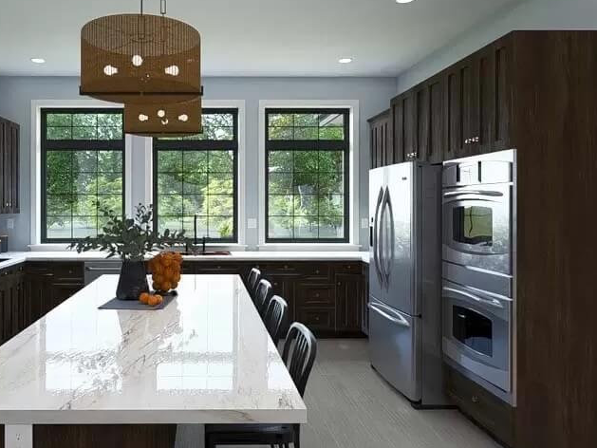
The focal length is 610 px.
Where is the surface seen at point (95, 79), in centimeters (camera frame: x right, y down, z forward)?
(-80, -57, 231)

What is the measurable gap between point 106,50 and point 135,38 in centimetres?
13

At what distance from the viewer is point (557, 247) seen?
3.47m

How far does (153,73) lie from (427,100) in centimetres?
285

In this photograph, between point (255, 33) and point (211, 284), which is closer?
point (211, 284)

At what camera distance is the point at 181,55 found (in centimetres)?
237

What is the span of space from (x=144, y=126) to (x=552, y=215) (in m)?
2.47

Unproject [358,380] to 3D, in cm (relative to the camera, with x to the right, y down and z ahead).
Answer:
(46, 126, 516)

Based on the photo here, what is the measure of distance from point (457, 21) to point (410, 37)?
52cm

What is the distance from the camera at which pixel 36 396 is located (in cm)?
166

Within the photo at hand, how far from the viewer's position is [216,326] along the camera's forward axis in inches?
110

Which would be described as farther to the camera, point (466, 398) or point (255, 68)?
point (255, 68)

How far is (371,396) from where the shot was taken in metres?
4.74

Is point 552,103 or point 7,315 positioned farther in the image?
point 7,315

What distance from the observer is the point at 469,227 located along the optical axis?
403 cm

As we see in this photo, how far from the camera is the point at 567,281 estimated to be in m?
3.48

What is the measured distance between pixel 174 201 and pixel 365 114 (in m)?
2.43

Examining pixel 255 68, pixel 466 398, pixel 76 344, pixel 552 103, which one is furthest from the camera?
pixel 255 68

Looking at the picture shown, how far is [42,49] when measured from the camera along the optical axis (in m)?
5.39

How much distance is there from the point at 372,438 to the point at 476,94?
7.09ft

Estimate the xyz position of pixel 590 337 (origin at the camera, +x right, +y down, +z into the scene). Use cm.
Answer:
(150, 59, 350)

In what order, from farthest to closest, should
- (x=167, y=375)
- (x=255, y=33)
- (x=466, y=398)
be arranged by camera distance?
1. (x=255, y=33)
2. (x=466, y=398)
3. (x=167, y=375)

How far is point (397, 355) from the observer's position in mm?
4821
